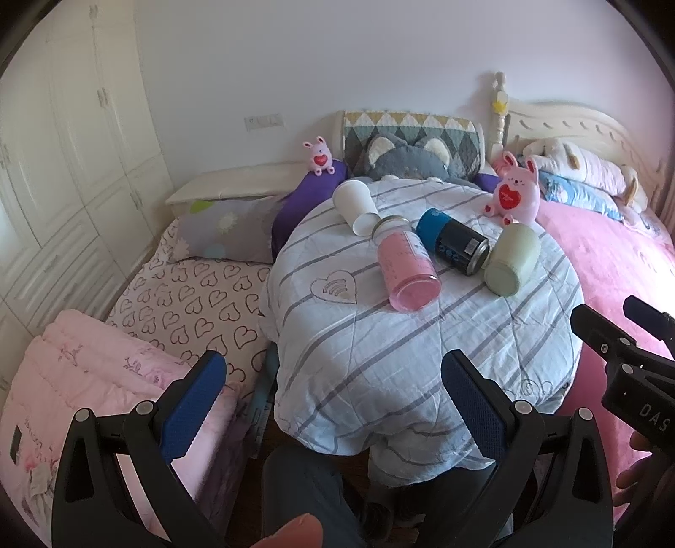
- Which is further into the scene, the spot at pixel column 252, row 396 or the spot at pixel column 210, row 293?
- Looks like the spot at pixel column 210, row 293.
- If you measured from the camera, would the spot at pixel column 128, row 383 or the spot at pixel column 283, row 170 be closer?
- Should be the spot at pixel column 128, row 383.
- how far away is the spot at pixel column 270, row 294 from the camera in this shot
(in m)
- Close to 0.439 m.
- Work out how far the spot at pixel column 501, row 126 is from the camera's viewpoint. (in m)
- That's 0.970 m.
- What depth does the camera see the spot at pixel column 405, row 361 at, in m?
- Around 0.274 m.
- Estimate the true distance between the spot at pixel column 405, row 361 and the spot at pixel column 283, row 170. (in m)
- Roughly 1.396 m.
- Straight-line distance, the spot at pixel column 210, row 293 to the spot at pixel column 128, row 383, in m?
- It's about 0.566 m.
